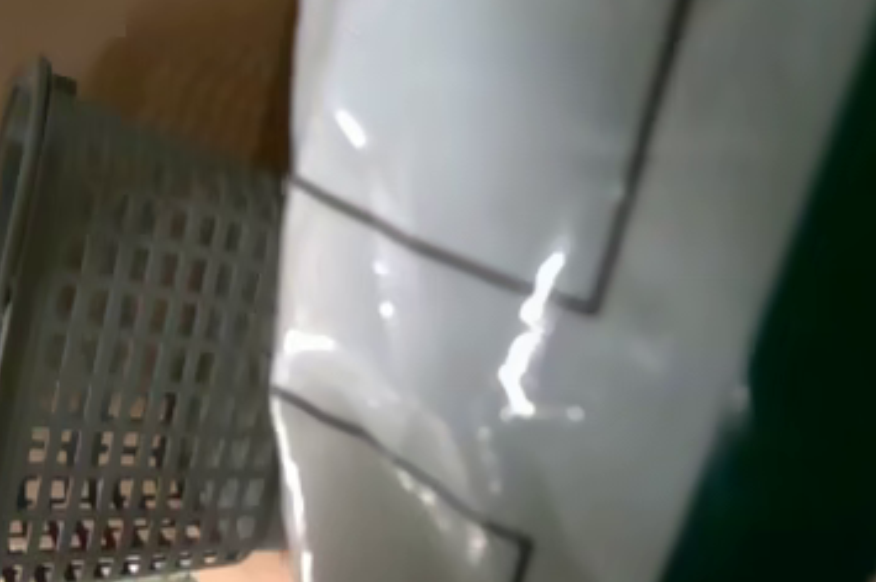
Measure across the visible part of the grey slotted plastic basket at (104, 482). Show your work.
True span ≈ 36.0 cm
Edges: (102, 577), (105, 111)
Span in the image = √((105 - 102)² + (577 - 111)²) = 466 px
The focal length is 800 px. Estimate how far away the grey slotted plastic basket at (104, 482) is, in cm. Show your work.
Distance = focal length · true span / span in the image = 800 · 36.0 / 466 = 61.8 cm
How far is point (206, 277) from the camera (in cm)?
63.5
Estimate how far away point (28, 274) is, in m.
0.534
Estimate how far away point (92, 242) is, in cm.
57.2
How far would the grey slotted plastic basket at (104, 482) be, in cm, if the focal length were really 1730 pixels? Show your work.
Distance = focal length · true span / span in the image = 1730 · 36.0 / 466 = 133.6 cm
